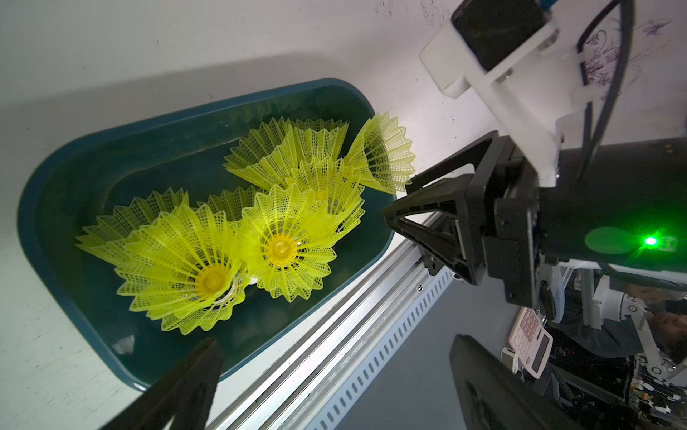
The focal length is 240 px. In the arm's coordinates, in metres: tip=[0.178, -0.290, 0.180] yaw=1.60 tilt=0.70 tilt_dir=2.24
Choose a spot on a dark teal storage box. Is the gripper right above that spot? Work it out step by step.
Dark teal storage box: pixel (165, 151)
Where the gripper would land: (265, 277)
Offset right in the image ≈ -0.056 m
Offset up in the image ≈ 0.088 m
Image right, in the arm's axes = (cos(yaw), sin(yaw)) = (cos(1.60), sin(1.60)) = (-0.029, 1.000)
Image up, in the arm's axes = (-sin(yaw), cos(yaw)) = (-1.000, -0.029)
Move = offset right × image right + offset up × image up = -0.056 × (-0.029, 1.000) + 0.088 × (-1.000, -0.029) = (-0.086, -0.059) m
Target = tip + move = (0.178, -0.290) + (-0.086, -0.059) = (0.092, -0.349) m
Length of the move = √((-0.086)² + (-0.059)²) = 0.104 m
Lined up (within 0.02 m)? 0.104 ≥ 0.02, so no
